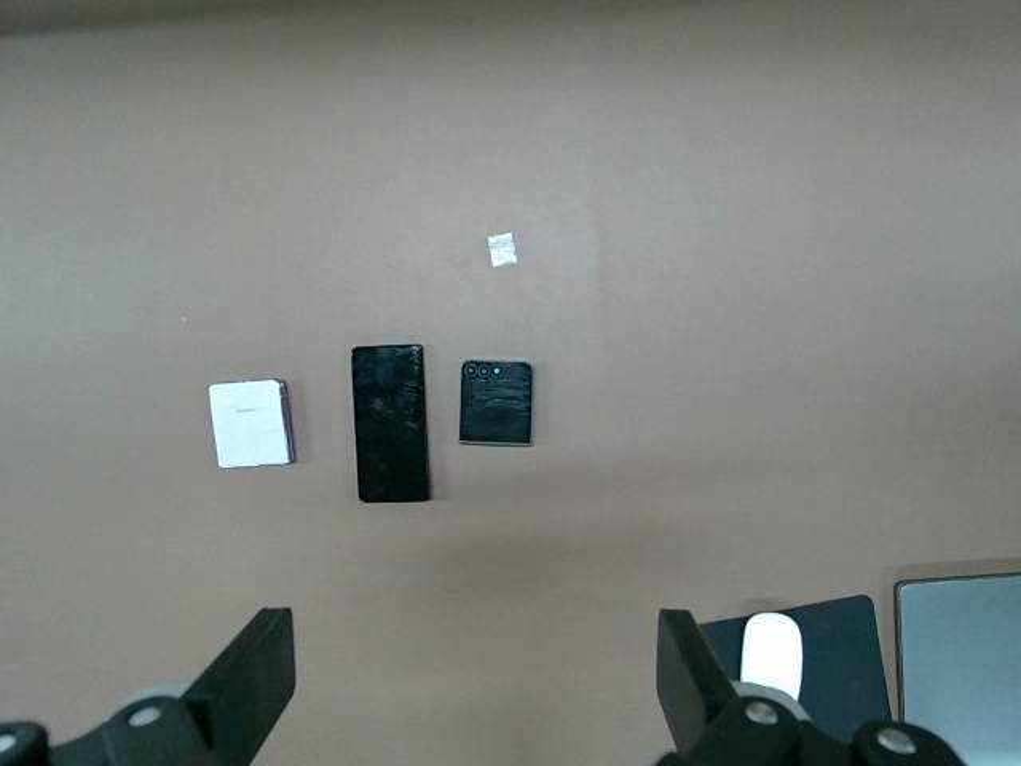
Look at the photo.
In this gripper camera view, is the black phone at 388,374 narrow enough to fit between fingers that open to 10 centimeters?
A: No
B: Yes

B

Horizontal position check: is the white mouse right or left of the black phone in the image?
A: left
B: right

B

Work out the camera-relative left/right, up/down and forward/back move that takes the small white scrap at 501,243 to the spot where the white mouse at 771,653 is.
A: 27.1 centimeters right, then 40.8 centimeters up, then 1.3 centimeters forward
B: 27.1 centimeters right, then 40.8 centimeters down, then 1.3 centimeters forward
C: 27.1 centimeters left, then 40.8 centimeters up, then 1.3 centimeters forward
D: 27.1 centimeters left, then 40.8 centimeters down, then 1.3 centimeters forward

B

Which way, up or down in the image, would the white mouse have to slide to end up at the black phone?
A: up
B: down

A

